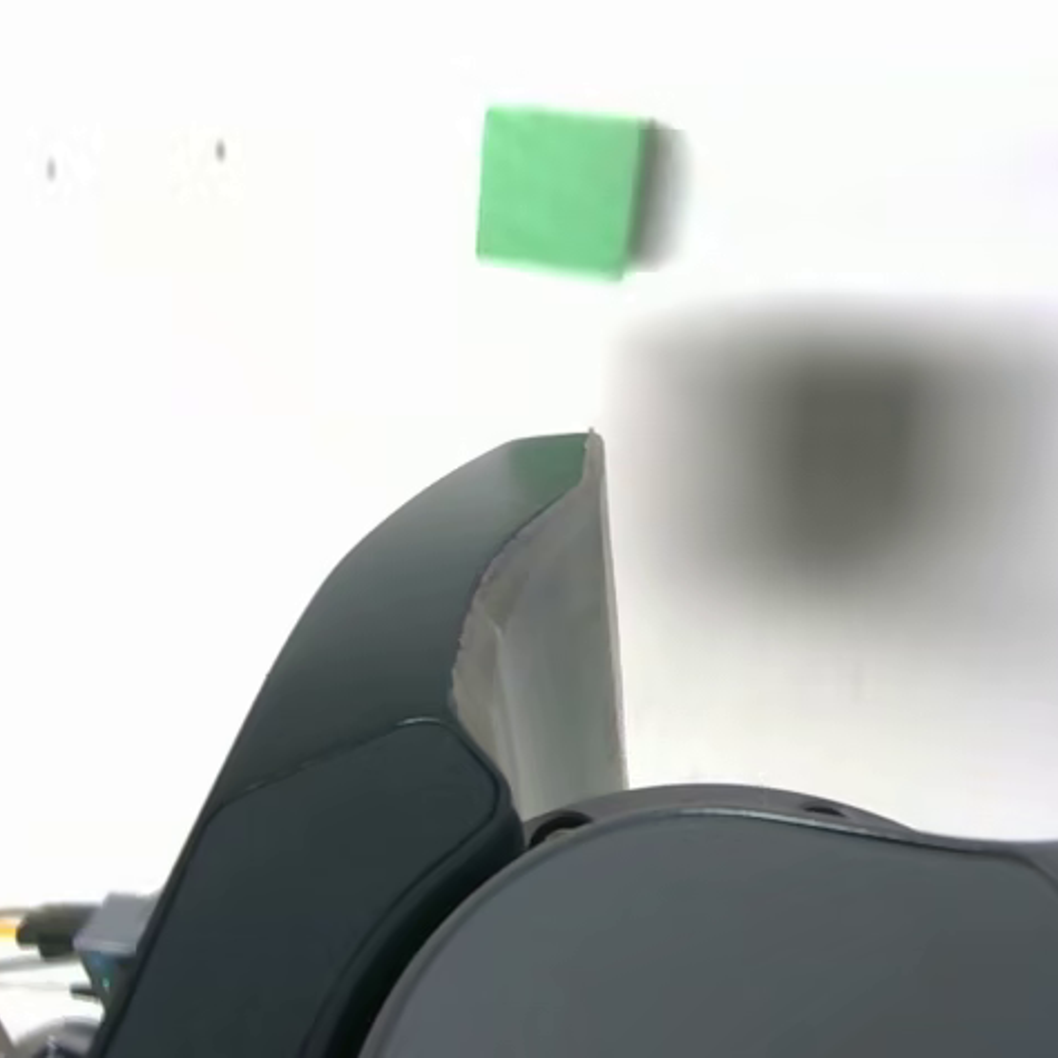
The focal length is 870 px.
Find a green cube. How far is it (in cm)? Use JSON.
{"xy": [559, 170], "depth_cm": 22.0}
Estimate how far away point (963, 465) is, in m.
0.276
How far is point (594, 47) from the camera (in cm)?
23.8
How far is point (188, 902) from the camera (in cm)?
6.3
